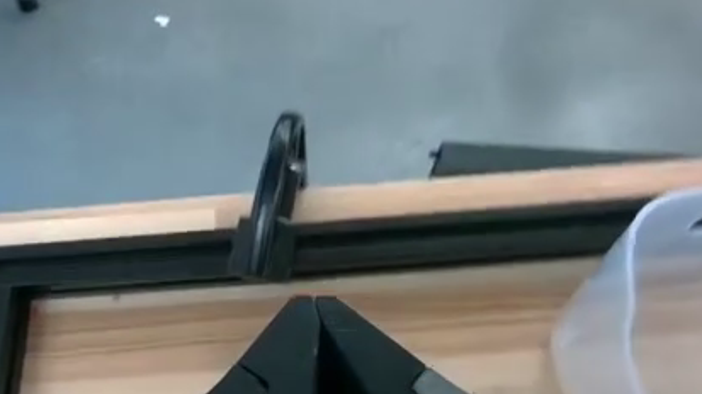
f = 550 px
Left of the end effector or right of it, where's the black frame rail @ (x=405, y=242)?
right
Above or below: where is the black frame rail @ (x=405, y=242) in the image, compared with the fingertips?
above
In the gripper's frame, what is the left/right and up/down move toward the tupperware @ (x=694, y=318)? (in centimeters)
right 16.3 centimeters, down 5.5 centimeters
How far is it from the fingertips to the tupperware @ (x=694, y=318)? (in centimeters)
20.0 centimeters
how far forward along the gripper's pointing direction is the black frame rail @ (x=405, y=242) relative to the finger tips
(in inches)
4.9 inches
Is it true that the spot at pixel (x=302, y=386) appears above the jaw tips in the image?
no
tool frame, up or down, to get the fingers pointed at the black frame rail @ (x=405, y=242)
down
